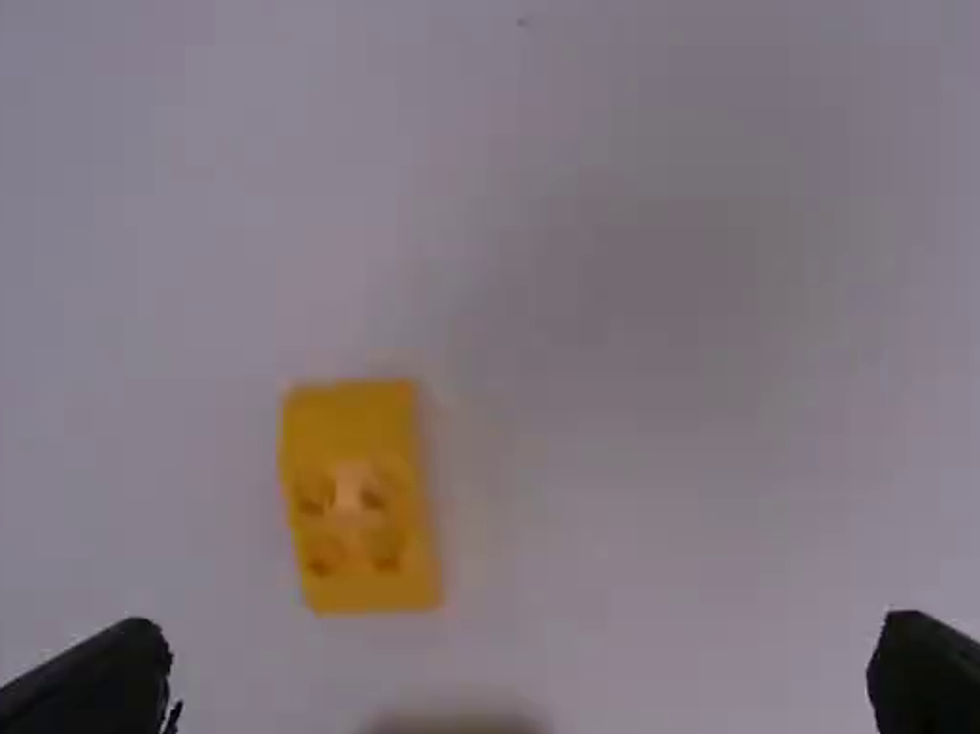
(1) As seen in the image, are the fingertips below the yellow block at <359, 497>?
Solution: Yes.
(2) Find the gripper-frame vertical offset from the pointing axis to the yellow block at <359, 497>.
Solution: The gripper should go 1.1 in down.
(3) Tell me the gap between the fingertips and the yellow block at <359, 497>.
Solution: It measures 3.5 in.
